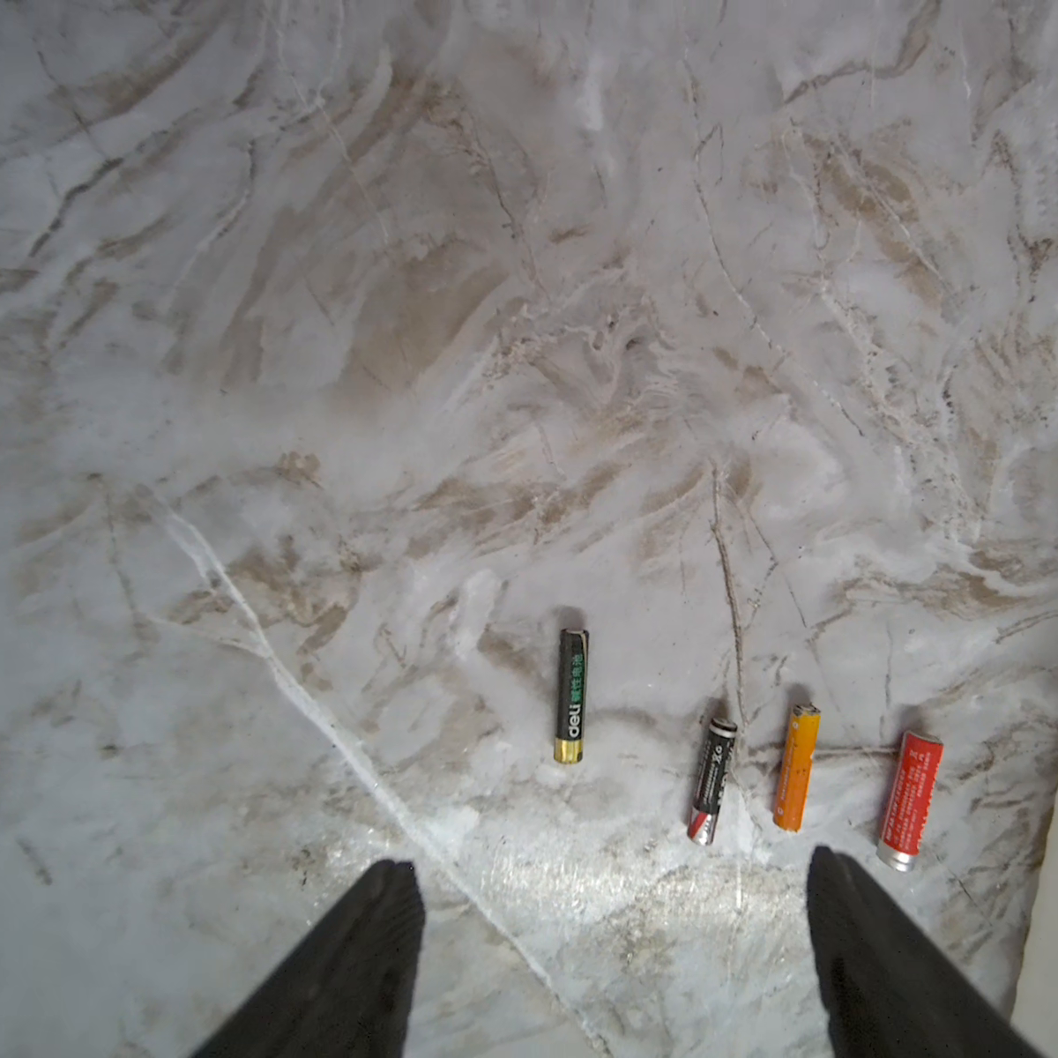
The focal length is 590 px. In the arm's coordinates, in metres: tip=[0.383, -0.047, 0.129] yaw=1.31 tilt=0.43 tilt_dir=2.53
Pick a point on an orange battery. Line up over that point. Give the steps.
Orange battery: at (804, 718)
Where the gripper would land: (564, 685)
Error right in the picture ≈ 0.088 m
Error up in the picture ≈ -0.015 m
Picture right, in the arm's axes = (cos(yaw), sin(yaw)) = (cos(1.31), sin(1.31)) = (0.258, 0.966)
Picture up, in the arm's axes = (-sin(yaw), cos(yaw)) = (-0.966, 0.258)
Move = error right * picture right + error up * picture up = 0.088 * (0.258, 0.966) + (-0.015) * (-0.966, 0.258) = (0.037, 0.081) m
New position = tip + move = (0.383, -0.047) + (0.037, 0.081) = (0.420, 0.034) m
Length of the move = sqrt(0.037^2 + 0.081^2) = 0.089 m
Lined up to begin with (within 0.02 m)? 0.089 >= 0.02, so no
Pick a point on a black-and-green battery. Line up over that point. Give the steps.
Black-and-green battery: at (575, 641)
Where the gripper would land: (564, 685)
Error right in the picture ≈ 0.003 m
Error up in the picture ≈ 0.014 m
Picture right, in the arm's axes = (cos(yaw), sin(yaw)) = (cos(1.31), sin(1.31)) = (0.258, 0.966)
Picture up, in the arm's axes = (-sin(yaw), cos(yaw)) = (-0.966, 0.258)
Move = error right * picture right + error up * picture up = 0.003 * (0.258, 0.966) + 0.014 * (-0.966, 0.258) = (-0.013, 0.007) m
New position = tip + move = (0.383, -0.047) + (-0.013, 0.007) = (0.370, -0.040) m
Length of the move = sqrt((-0.013)^2 + 0.007^2) = 0.015 m
Lined up to begin with (within 0.02 m)? 0.015 < 0.02, so yes
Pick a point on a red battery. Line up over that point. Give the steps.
Red battery: at (921, 751)
Where the gripper would land: (564, 685)
Error right in the picture ≈ 0.134 m
Error up in the picture ≈ -0.028 m
Picture right, in the arm's axes = (cos(yaw), sin(yaw)) = (cos(1.31), sin(1.31)) = (0.258, 0.966)
Picture up, in the arm's axes = (-sin(yaw), cos(yaw)) = (-0.966, 0.258)
Move = error right * picture right + error up * picture up = 0.134 * (0.258, 0.966) + (-0.028) * (-0.966, 0.258) = (0.062, 0.122) m
New position = tip + move = (0.383, -0.047) + (0.062, 0.122) = (0.445, 0.075) m
Length of the move = sqrt(0.062^2 + 0.122^2) = 0.137 m
Lined up to begin with (within 0.02 m)? 0.137 >= 0.02, so no
